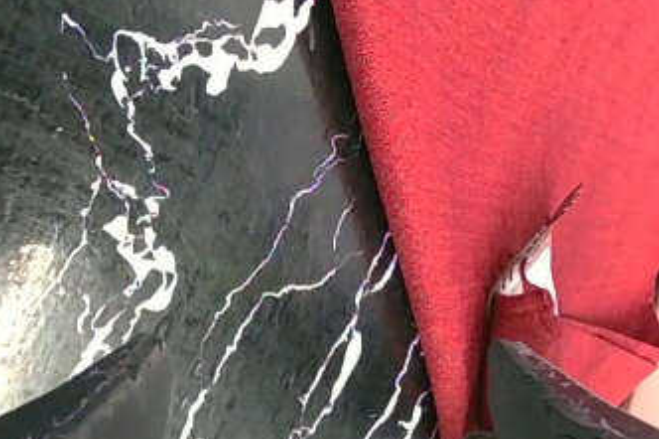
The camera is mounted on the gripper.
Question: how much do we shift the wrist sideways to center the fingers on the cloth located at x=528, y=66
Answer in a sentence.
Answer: My estimate is 7.5 cm right.

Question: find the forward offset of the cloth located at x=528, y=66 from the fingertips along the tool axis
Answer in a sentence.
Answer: The cloth located at x=528, y=66 is 17.7 cm ahead.

